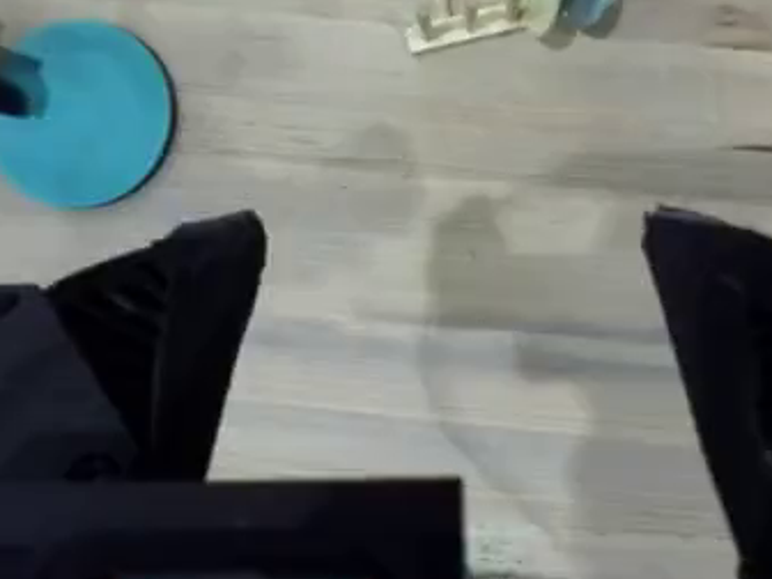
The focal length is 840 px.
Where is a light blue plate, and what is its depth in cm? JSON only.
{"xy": [79, 152], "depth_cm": 51.2}
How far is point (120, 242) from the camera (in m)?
0.514
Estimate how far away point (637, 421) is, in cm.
49.6
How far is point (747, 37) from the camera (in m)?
0.503
